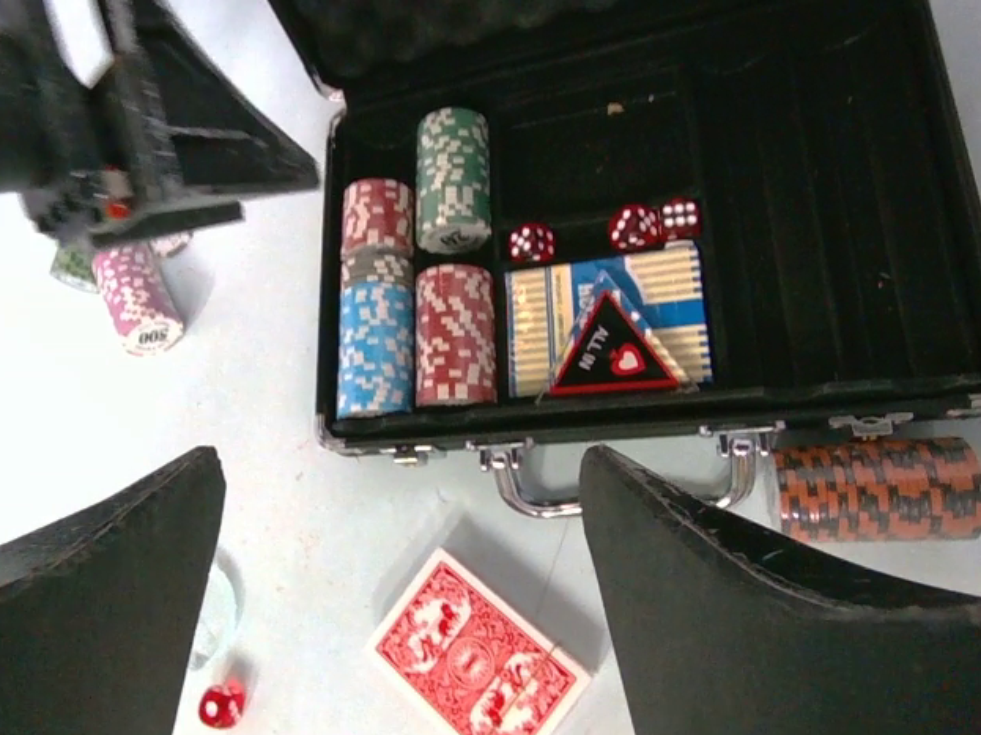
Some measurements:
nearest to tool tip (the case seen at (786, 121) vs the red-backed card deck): The red-backed card deck.
